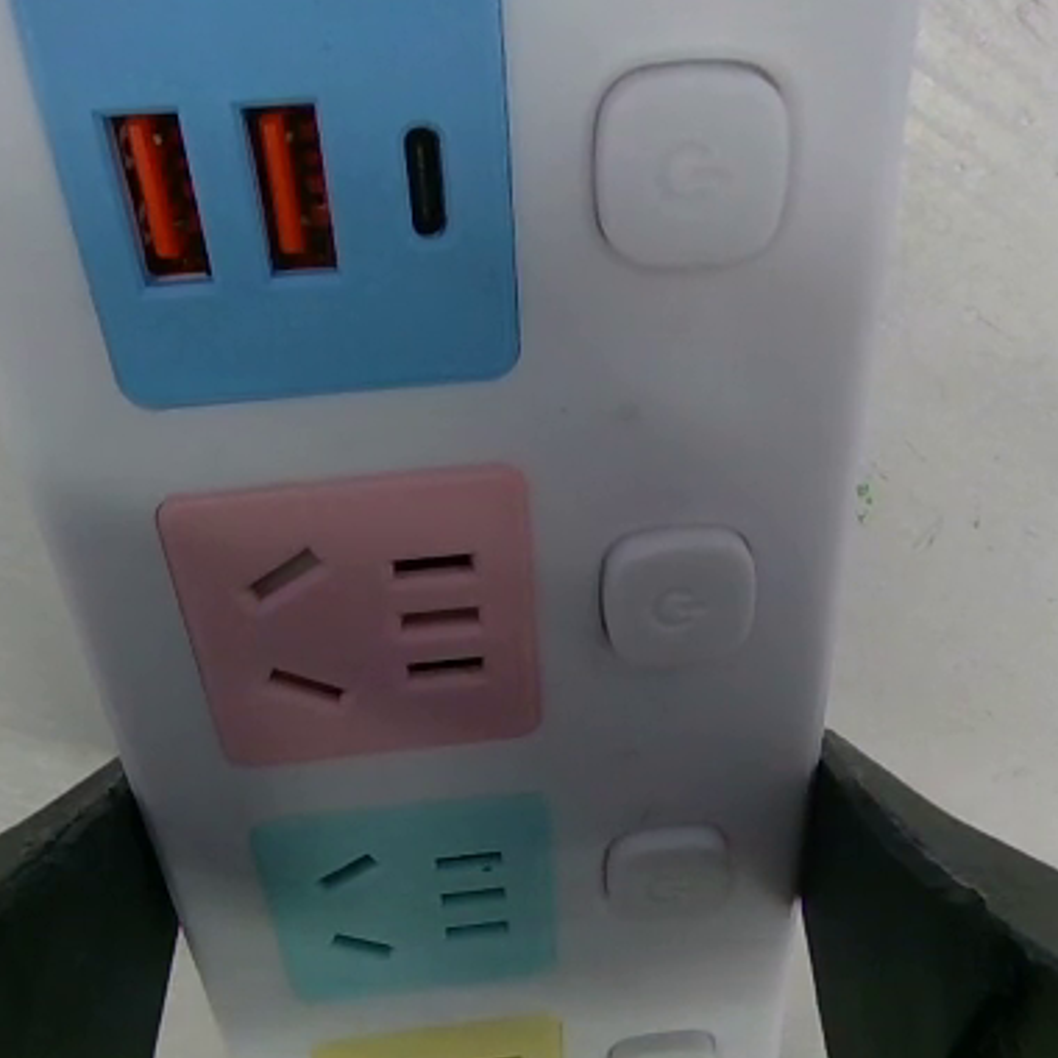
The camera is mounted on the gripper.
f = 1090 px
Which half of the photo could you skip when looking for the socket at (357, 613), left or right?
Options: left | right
right
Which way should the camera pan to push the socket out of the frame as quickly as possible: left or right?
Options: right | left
right
